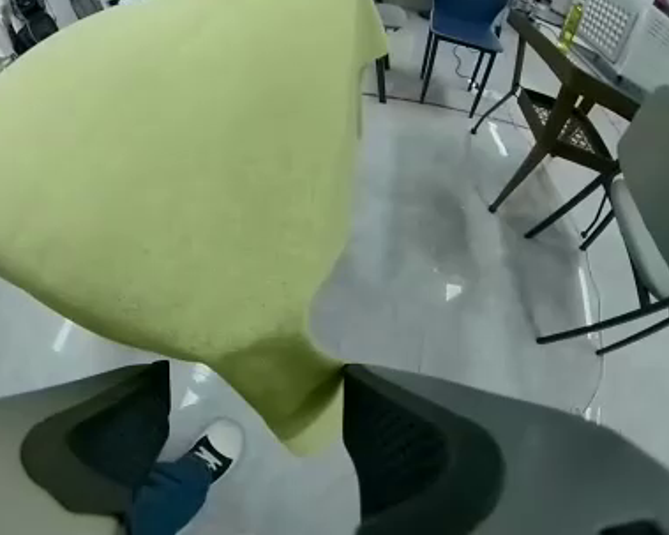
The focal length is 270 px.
the spot at (45, 334) observed depth ... 832 millimetres.
closer: the spot at (256, 421) or the spot at (463, 260) ... The spot at (256, 421).
distance from camera to the spot at (385, 163) ... 1409 millimetres.
sensor-to-spot at (41, 316) distance ... 857 millimetres.
camera range to the spot at (468, 366) ... 1022 millimetres.
